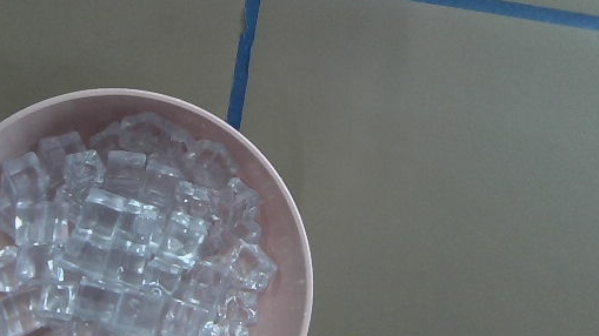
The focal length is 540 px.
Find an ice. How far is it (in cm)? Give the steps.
Pixel: (1, 264)
Opposite edges: (0, 249), (2, 290)
Apparent size = sqrt((2 - 0)**2 + (290 - 249)**2) = 41 px
Physical size ~ 2.4 cm
Distance from the camera = focal length * physical size / apparent size = 540 * 2.4 / 41 = 31.6 cm
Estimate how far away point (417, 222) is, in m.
0.374
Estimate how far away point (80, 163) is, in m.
0.317
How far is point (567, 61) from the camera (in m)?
0.377
